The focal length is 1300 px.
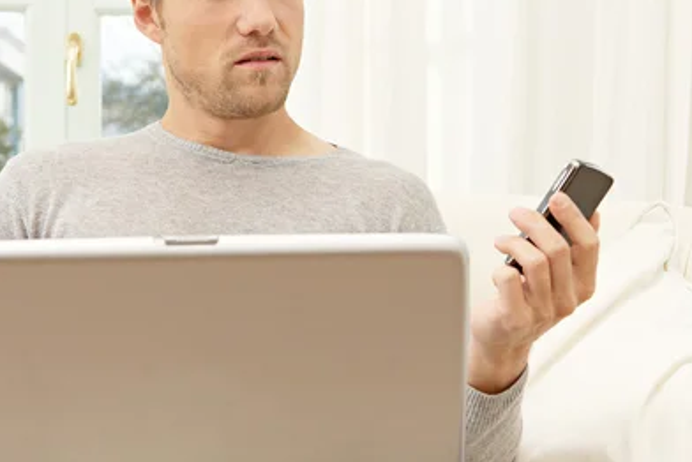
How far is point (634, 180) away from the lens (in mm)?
2379

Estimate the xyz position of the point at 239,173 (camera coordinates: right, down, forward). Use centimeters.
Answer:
(-12, -6, 146)

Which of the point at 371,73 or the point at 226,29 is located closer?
the point at 226,29

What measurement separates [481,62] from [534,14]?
14 cm

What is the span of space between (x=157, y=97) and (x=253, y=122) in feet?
4.12

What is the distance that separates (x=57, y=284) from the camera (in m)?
0.77

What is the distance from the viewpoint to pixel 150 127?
153 centimetres

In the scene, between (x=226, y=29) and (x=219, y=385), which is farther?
(x=226, y=29)

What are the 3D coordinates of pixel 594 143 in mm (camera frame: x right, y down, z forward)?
(455, -160, 2384)

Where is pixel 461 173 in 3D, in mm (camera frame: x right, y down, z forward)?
(213, -105, 2395)

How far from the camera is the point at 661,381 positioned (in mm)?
1428

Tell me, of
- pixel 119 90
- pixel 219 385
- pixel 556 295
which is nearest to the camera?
pixel 219 385

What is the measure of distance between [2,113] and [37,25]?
0.22 meters

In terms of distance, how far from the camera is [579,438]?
140cm

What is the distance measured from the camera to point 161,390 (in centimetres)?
80

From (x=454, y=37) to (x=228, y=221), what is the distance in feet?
3.65

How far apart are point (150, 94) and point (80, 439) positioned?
6.41 feet

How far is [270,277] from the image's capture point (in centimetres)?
78

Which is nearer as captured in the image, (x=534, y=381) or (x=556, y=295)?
(x=556, y=295)

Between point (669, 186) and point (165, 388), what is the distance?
1.77 metres

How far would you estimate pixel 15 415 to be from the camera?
80 centimetres

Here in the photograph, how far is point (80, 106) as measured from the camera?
8.59 ft

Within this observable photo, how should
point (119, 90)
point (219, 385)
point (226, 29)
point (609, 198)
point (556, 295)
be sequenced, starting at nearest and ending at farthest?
point (219, 385) < point (556, 295) < point (226, 29) < point (609, 198) < point (119, 90)
